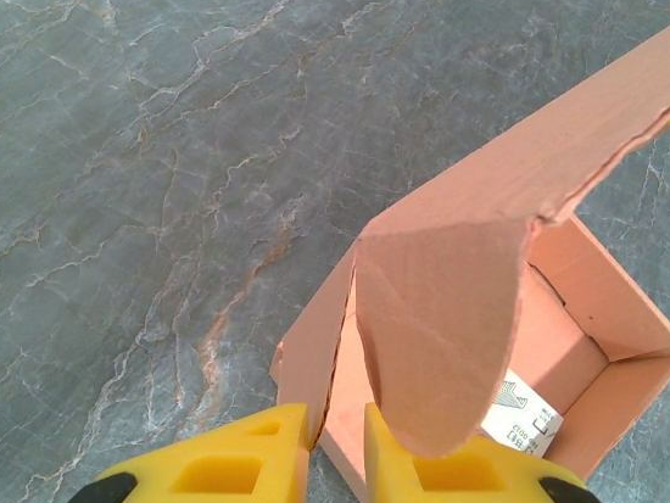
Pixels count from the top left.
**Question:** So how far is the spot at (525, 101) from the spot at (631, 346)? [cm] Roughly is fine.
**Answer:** Best guess: 16 cm.

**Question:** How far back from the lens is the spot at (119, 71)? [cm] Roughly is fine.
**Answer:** It's roughly 25 cm from the lens.

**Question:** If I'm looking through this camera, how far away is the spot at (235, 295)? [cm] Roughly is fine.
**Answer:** It's about 22 cm away.

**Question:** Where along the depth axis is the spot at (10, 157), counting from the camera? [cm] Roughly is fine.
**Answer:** I'd estimate 22 cm.

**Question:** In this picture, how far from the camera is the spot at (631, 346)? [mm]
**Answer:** About 226 mm from the camera.

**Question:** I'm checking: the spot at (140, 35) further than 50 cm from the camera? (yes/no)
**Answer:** no

